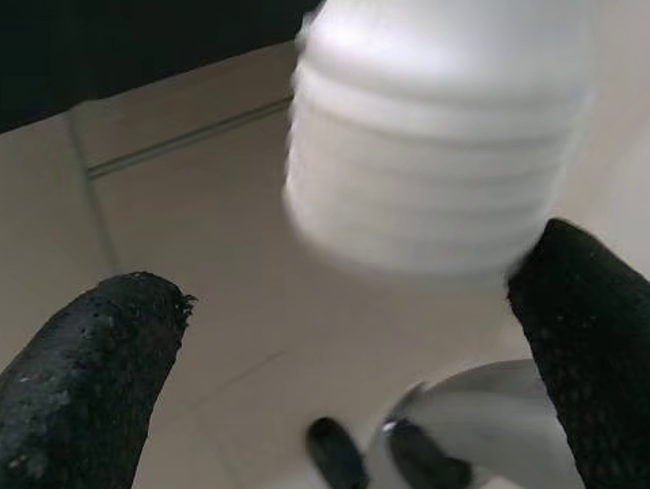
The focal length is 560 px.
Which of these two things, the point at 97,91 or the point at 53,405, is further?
the point at 97,91

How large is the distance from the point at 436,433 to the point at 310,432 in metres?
0.369

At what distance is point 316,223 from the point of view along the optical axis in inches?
3.40

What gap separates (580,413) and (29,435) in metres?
0.069

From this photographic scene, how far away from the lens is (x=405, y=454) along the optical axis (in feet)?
1.532

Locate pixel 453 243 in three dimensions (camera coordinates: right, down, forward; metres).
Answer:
(0.018, 0.000, 0.077)

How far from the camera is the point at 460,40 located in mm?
65

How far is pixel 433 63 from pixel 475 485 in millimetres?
470

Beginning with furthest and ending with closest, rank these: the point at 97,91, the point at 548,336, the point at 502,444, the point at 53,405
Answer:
the point at 502,444 → the point at 97,91 → the point at 548,336 → the point at 53,405

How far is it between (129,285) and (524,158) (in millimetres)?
60

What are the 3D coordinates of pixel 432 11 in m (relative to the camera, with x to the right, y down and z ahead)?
(0.013, -0.027, 0.065)

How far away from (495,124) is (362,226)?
2.2cm

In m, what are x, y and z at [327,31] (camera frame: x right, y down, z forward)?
(0.000, -0.027, 0.071)

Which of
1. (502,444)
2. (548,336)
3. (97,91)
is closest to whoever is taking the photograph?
(548,336)

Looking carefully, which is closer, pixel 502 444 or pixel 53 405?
pixel 53 405

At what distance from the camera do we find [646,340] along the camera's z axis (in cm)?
6.8

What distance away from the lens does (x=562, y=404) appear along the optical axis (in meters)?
0.081

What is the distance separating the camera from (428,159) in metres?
0.070

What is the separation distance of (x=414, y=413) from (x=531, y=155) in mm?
417

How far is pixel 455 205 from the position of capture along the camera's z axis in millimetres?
73

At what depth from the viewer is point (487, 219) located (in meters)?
0.075

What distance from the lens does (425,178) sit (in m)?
0.071

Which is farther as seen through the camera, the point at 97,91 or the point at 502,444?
the point at 502,444
